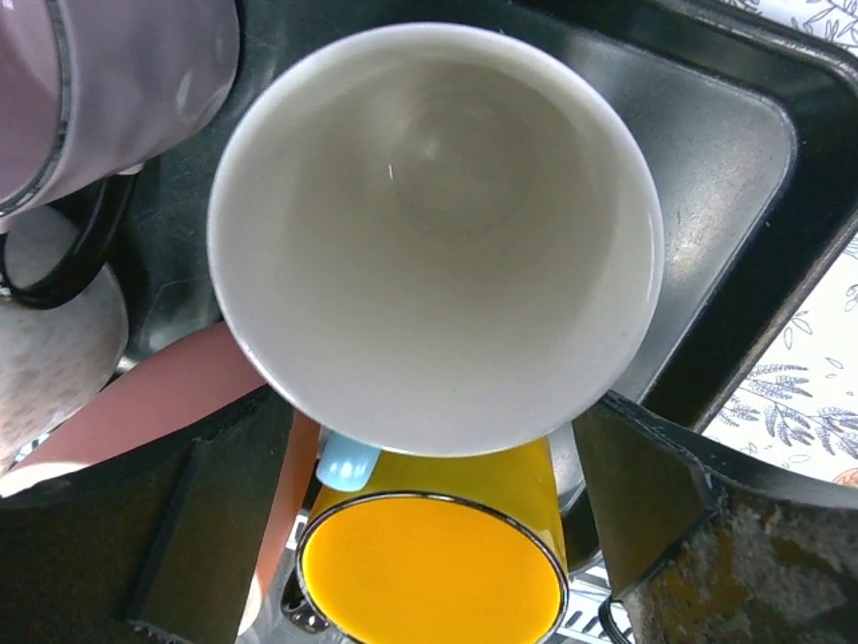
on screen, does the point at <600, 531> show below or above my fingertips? In the picture, the point at <600, 531> is below the fingertips.
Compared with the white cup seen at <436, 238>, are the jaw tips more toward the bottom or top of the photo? The jaw tips are nearer the bottom of the photo than the white cup seen at <436, 238>.
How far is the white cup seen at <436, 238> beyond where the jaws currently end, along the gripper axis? About 56 mm, forward only.
